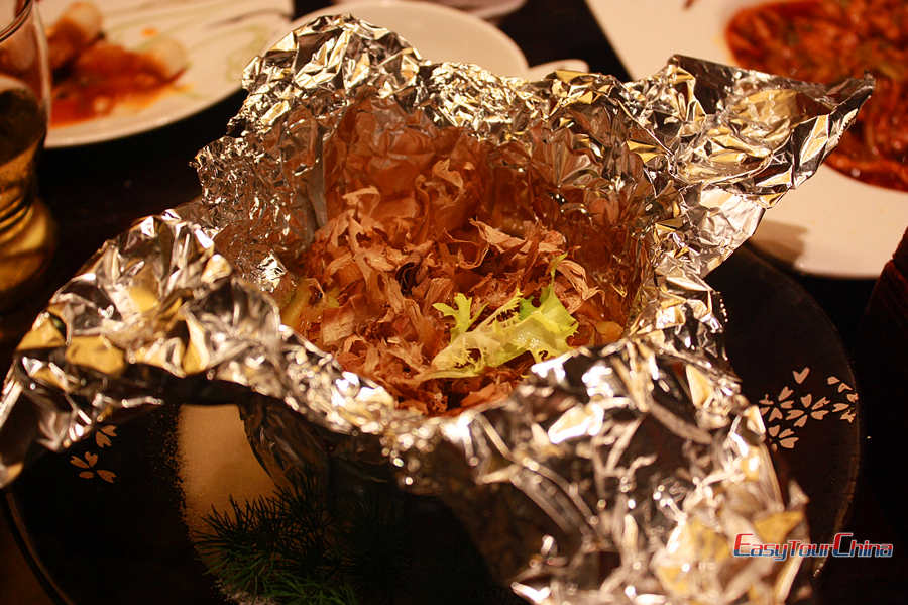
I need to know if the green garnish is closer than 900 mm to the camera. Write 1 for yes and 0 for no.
1
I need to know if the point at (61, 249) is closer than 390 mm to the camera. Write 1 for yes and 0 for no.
0
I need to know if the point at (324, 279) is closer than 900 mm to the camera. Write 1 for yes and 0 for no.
1
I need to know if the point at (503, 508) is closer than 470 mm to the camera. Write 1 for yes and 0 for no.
1
